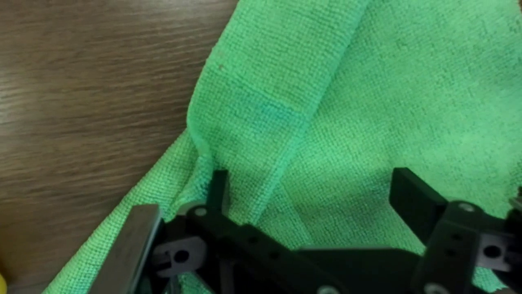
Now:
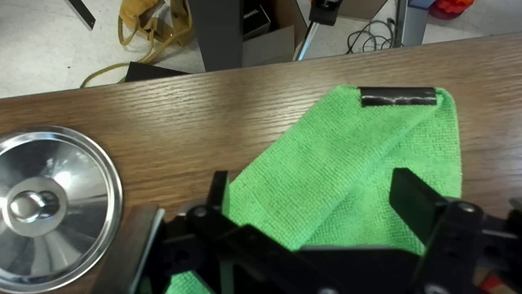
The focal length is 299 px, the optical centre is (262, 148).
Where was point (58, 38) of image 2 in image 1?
out of view
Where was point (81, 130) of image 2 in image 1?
out of view
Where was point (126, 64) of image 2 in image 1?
out of view
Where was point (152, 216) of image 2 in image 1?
on the gripper
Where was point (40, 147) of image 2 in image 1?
out of view
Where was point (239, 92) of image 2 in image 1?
out of view
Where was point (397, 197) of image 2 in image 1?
on the gripper
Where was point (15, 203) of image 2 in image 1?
out of view
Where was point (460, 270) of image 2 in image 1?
on the gripper
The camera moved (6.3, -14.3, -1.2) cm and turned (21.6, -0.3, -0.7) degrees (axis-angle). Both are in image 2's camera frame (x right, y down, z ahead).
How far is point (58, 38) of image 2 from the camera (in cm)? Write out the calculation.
In image 1: out of view, so can't triangulate
Depth ≈ 92.8 cm
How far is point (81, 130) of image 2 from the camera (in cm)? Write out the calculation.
In image 1: out of view, so can't triangulate
Depth ≈ 19.8 cm
